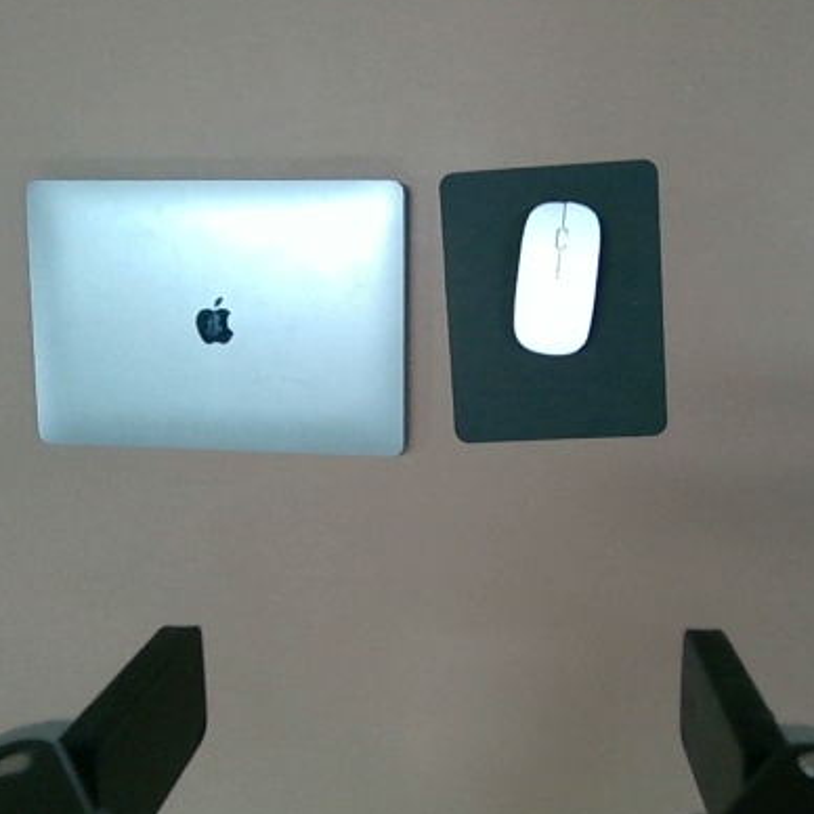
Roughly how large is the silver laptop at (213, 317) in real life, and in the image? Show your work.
True size: about 30.2 cm
Edge pixels: (34, 317), (403, 317)
Size in pixels = 403 - 34 = 369 px
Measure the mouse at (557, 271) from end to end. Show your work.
True size: about 11.3 cm
Edge pixels: (548, 355), (565, 203)
Size in pixels = sqrt((565 - 548)^2 + (355 - 203)^2) = 153 px
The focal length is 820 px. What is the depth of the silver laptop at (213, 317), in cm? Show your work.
Distance = focal length * true size / size in pixels = 820 * 30.2 / 369 = 67.1 cm
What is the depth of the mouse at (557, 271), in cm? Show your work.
Distance = focal length * true size / size in pixels = 820 * 11.3 / 153 = 60.6 cm
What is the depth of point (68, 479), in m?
0.669
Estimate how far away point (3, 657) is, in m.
0.693
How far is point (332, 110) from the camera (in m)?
0.618
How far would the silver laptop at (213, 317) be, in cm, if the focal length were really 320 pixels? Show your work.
Distance = focal length * true size / size in pixels = 320 * 30.2 / 369 = 26.2 cm
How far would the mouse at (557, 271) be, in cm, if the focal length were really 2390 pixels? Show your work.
Distance = focal length * true size / size in pixels = 2390 * 11.3 / 153 = 176.5 cm
